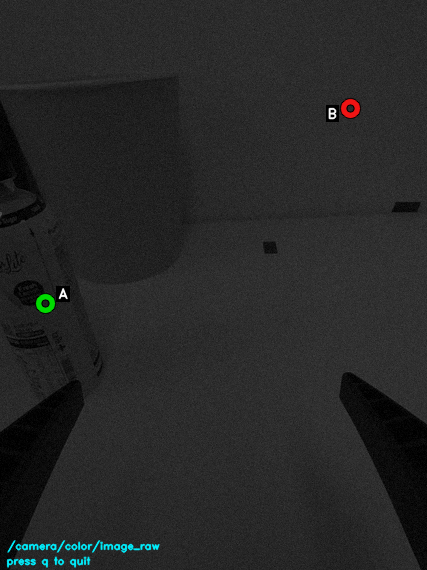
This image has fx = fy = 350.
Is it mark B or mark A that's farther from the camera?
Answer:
Mark B.
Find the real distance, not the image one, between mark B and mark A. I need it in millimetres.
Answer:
489 mm.
